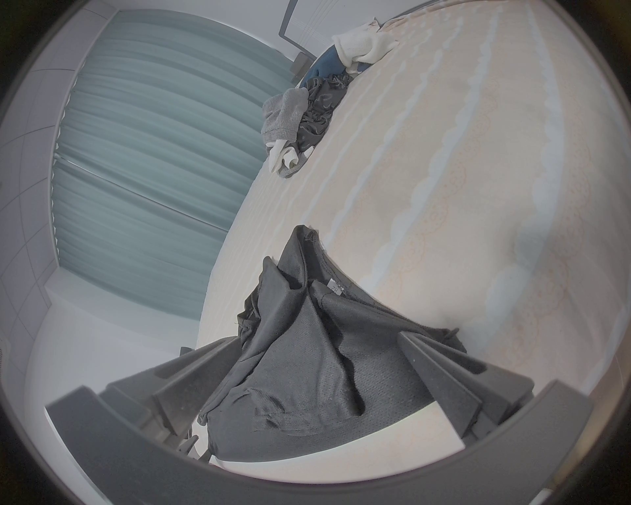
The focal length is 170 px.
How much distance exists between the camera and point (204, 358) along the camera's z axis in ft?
0.190

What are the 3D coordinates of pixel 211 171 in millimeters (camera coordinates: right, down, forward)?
(-946, -737, 1317)

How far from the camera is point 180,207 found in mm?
1380

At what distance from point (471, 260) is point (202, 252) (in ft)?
6.942

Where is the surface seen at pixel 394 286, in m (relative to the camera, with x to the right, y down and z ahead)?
(0.052, 0.022, 0.105)

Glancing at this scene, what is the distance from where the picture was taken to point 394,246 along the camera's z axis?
0.114 meters

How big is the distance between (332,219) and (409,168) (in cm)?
9.5

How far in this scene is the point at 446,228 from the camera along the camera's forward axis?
87 mm

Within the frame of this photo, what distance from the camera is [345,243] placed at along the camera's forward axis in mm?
159

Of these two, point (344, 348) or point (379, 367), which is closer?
point (379, 367)

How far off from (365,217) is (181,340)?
109.39 inches

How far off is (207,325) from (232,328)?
58.2 centimetres

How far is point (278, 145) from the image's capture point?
316 millimetres

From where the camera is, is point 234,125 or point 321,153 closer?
point 321,153

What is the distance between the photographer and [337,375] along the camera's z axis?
97 mm

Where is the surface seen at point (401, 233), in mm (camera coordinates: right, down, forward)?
(61, -14, 113)

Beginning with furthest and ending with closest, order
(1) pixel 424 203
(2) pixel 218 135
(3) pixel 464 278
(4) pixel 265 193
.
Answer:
(2) pixel 218 135 → (4) pixel 265 193 → (1) pixel 424 203 → (3) pixel 464 278

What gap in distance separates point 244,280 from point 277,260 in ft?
0.596

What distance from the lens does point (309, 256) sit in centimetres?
18.6

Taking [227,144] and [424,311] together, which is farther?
[227,144]

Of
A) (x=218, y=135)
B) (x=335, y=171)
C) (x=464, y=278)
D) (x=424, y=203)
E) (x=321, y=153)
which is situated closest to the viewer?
(x=464, y=278)

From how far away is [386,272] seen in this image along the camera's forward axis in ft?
0.371

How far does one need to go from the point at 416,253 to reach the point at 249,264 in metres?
0.373
